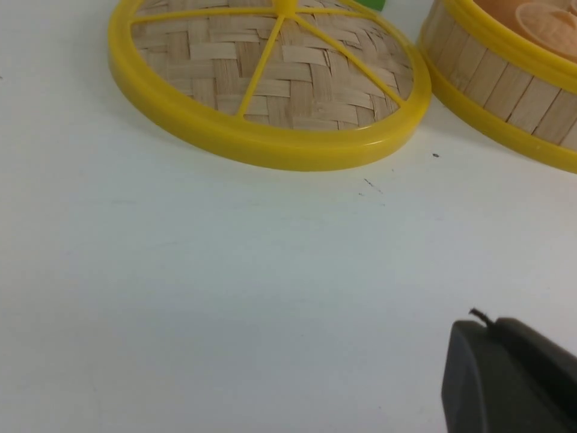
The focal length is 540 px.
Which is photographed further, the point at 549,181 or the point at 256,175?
the point at 549,181

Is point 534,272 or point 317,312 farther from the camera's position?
point 534,272

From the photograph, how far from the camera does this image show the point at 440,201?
1.062 ft

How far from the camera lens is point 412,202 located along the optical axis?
318 mm

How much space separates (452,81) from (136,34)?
21.9 cm

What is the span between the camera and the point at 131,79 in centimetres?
31.5

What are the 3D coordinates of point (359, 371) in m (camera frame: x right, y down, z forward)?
(0.030, 0.066, 0.231)

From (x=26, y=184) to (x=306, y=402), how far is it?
0.551ft

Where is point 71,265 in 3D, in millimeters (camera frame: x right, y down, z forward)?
(-95, 21, 235)

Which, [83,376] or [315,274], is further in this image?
[315,274]

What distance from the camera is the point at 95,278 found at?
233 mm

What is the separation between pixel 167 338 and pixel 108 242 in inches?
2.25

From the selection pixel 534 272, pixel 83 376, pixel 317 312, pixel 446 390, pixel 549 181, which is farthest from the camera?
pixel 549 181

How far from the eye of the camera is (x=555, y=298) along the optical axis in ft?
0.948

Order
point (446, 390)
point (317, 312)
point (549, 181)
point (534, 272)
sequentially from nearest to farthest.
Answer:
point (446, 390) → point (317, 312) → point (534, 272) → point (549, 181)

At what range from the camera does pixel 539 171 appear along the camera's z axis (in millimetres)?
370

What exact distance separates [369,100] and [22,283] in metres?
0.223

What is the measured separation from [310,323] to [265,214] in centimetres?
6.8

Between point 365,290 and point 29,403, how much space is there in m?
0.152

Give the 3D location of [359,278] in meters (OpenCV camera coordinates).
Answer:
(0.035, 0.030, 0.268)

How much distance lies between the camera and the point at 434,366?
242 mm

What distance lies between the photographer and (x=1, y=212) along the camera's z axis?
246mm

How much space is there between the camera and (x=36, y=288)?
0.732ft
